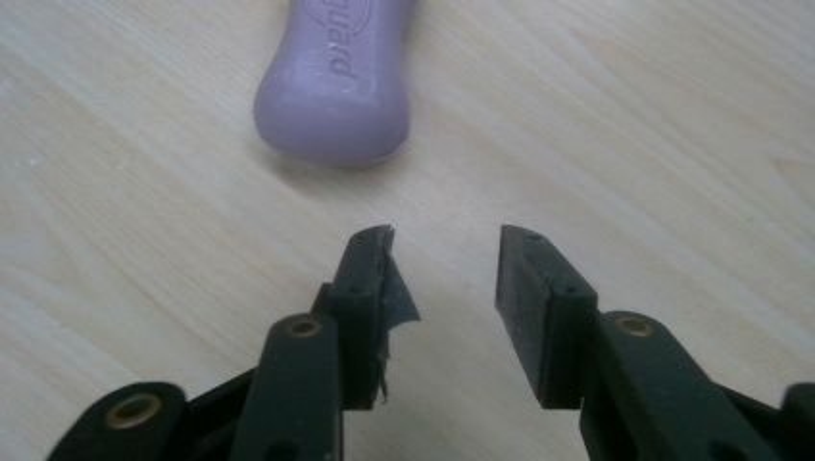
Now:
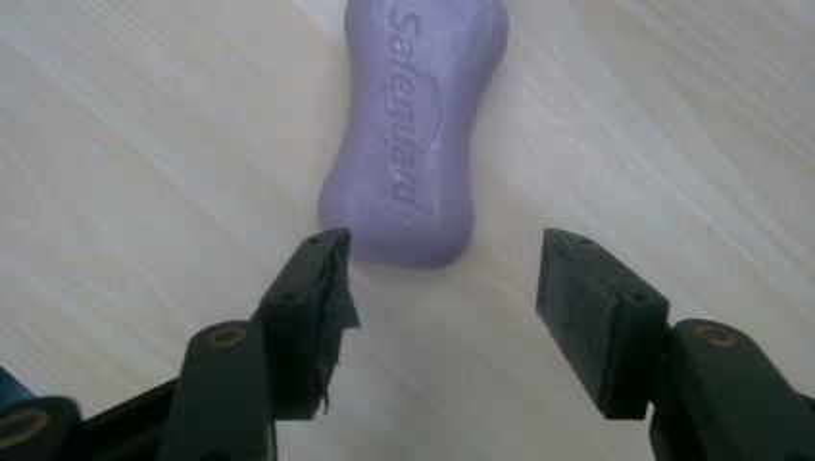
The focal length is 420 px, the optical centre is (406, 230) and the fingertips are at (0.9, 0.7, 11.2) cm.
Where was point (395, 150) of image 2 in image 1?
[331, 31]
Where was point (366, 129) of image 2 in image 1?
[304, 16]
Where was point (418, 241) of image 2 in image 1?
[356, 111]
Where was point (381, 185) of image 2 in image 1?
[319, 59]
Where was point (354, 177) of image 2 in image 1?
[294, 56]
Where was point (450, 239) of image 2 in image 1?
[388, 113]
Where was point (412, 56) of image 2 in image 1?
out of view
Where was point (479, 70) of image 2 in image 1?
out of view
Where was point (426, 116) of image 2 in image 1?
[359, 6]
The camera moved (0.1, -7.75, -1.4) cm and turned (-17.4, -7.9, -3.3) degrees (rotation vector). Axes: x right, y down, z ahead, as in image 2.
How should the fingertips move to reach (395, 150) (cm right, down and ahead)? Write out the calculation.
In image 1: (331, 31)
Lens distortion: small
Without the rotation = (331, 31) rotated by (17.4, 7.9, 3.3) degrees = (398, -157)
Shift in y = -157 - 150 = -307 px
Pixels from centre = -157 - 230 = -387 px
Depth = (focal length * move down - pixels from centre * move ahead) / shift = (420 * (-7.75) - (-387) * (-1.4)) / (-307) = (-3255 - 541.8) / (-307) = -3796.8 / (-307) = 12.4 cm
Right of the camera = (x - centre x) * depth / focal length = (395 - 406) * 12.4 / 420 = -0.3 cm
Down from the camera = (y - centre y) * depth / focal length = (150 - 230) * 12.4 / 420 = -2.4 cm
Offset = (right, down, depth) - fingertips = (-0.3, -2.4, 12.4) - (0.9, 0.7, 11.2) = (-1.2, -3.1, 1.2) cm
If I closed now, would that point be between the fingertips? no
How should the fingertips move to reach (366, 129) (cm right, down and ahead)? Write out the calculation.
In image 1: (304, 16)
Lens distortion: small
Without the rotation = (304, 16) rotated by (17.4, 7.9, 3.3) degrees = (366, -178)
Shift in y = -178 - 129 = -307 px
Pixels from centre = -178 - 230 = -408 px
Depth = (focal length * move down - pixels from centre * move ahead) / shift = (420 * (-7.75) - (-408) * (-1.4)) / (-307) = (-3255 - 571.2) / (-307) = -3826.2 / (-307) = 12.5 cm
Right of the camera = (x - centre x) * depth / focal length = (366 - 406) * 12.5 / 420 = -1.2 cm
Down from the camera = (y - centre y) * depth / focal length = (129 - 230) * 12.5 / 420 = -3.0 cm
Offset = (right, down, depth) - fingertips = (-1.2, -3.0, 12.5) - (0.9, 0.7, 11.2) = (-2.1, -3.7, 1.3) cm
If I closed now, would that point be between the fingertips? no
